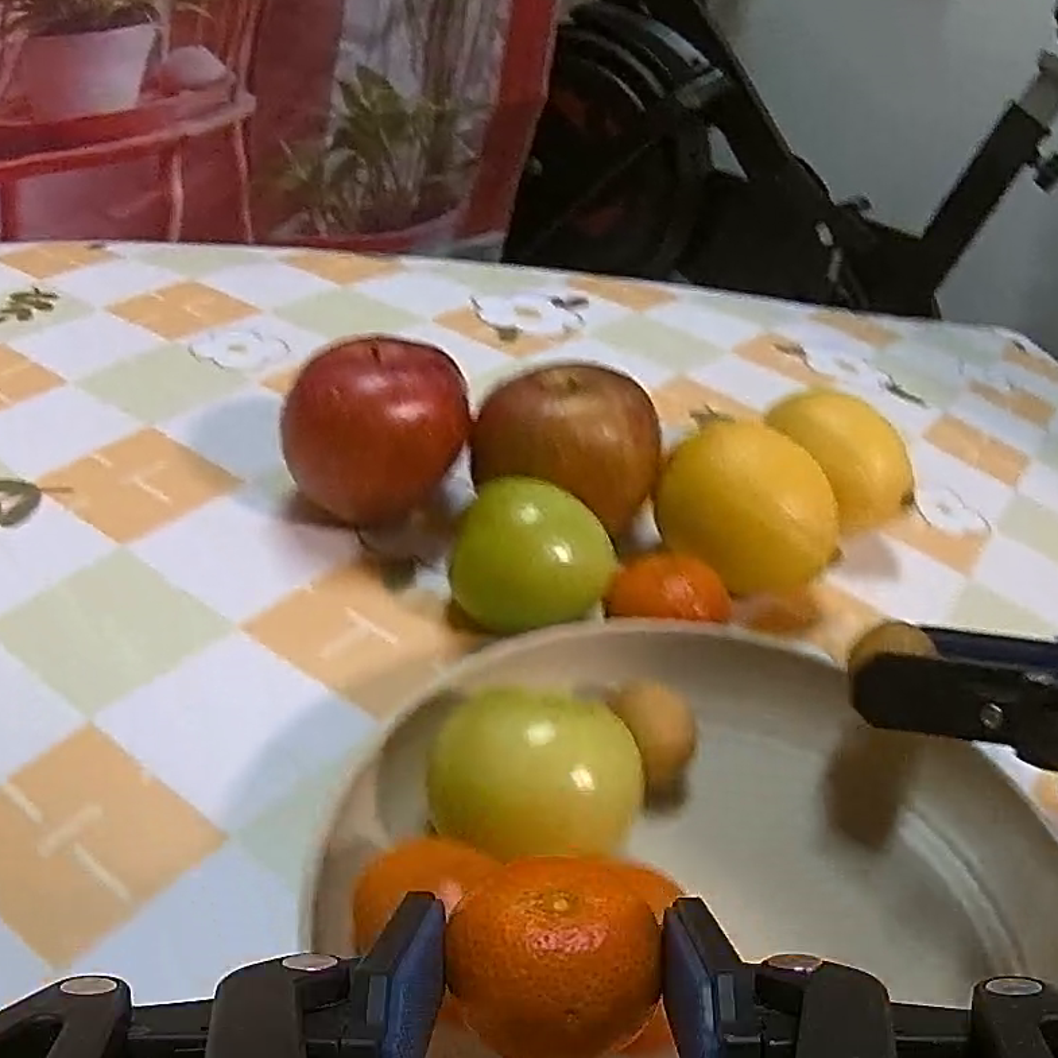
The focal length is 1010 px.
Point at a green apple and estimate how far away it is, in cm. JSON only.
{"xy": [531, 555], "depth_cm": 28.5}
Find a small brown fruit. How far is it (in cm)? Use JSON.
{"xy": [657, 724], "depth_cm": 25.6}
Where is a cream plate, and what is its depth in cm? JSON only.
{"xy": [973, 890], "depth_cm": 25.8}
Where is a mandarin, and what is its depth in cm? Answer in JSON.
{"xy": [558, 957], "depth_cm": 13.9}
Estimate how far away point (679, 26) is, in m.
1.196
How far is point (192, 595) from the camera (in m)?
0.296
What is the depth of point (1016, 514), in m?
0.446
